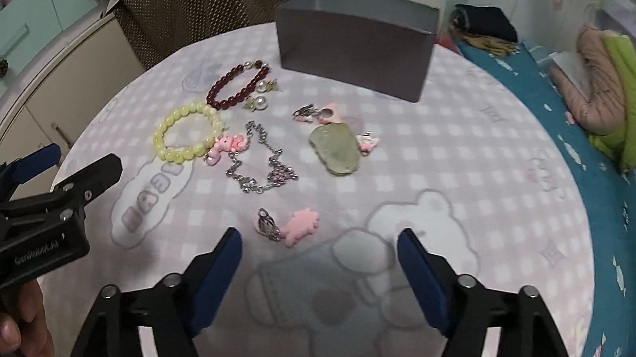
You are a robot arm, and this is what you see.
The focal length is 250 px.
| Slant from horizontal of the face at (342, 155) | 6 degrees |
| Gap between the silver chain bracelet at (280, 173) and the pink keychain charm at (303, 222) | 13 millimeters |
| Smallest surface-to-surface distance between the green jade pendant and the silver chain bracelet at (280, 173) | 19 millimeters |
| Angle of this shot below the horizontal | 57 degrees |
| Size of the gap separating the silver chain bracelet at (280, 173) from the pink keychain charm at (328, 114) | 39 millimeters |
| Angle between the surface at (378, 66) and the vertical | 1 degree |
